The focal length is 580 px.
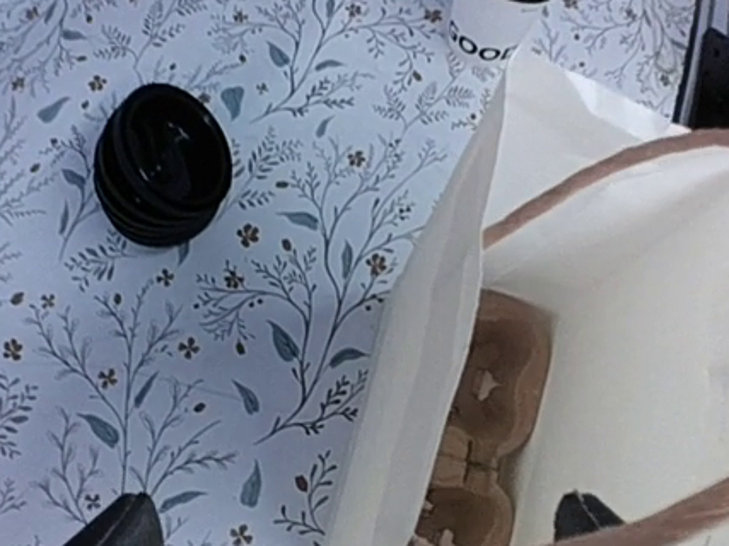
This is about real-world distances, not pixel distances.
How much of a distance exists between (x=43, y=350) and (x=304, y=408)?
19.3 cm

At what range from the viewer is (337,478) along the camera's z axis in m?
0.372

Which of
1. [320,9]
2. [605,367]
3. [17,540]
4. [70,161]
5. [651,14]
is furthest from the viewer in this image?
[651,14]

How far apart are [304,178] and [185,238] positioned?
4.13 inches

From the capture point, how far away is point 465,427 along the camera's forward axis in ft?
1.210

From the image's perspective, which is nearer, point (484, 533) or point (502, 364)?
point (484, 533)

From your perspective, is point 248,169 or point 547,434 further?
point 248,169

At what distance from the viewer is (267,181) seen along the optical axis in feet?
1.429

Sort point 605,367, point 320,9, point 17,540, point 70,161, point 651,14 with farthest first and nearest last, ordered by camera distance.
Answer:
point 651,14 → point 320,9 → point 70,161 → point 17,540 → point 605,367

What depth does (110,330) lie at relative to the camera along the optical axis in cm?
38.4

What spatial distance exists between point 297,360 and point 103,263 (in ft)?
0.526

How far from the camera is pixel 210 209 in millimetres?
351

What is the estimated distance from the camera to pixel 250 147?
1.454 feet

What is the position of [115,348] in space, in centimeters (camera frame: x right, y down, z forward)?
(-17.4, 5.5, 38.1)

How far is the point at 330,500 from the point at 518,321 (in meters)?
0.171

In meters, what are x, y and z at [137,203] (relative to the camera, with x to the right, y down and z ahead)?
(-0.136, -0.040, 0.329)

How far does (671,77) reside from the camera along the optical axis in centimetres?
52.9

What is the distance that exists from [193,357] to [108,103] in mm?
230

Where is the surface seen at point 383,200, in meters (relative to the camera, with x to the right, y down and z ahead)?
(0.014, -0.055, 0.441)

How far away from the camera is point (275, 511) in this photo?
360 mm

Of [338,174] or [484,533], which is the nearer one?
[484,533]

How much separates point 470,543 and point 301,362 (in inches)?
6.52

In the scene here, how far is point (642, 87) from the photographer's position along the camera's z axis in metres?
0.517
